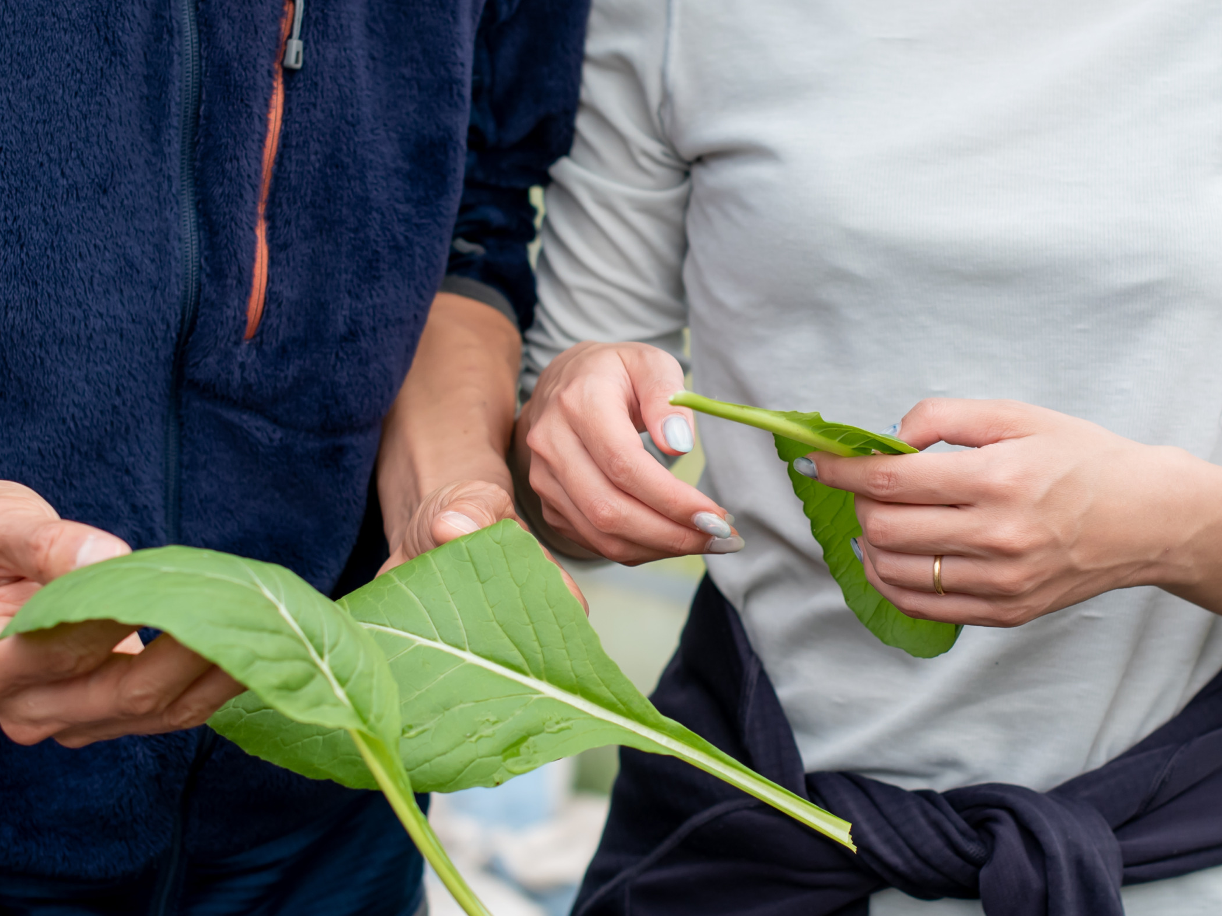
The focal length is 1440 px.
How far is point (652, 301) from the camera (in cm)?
101.2
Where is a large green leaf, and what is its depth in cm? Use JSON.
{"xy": [495, 682], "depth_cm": 69.6}
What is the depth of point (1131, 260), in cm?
76.2
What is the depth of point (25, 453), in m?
0.771
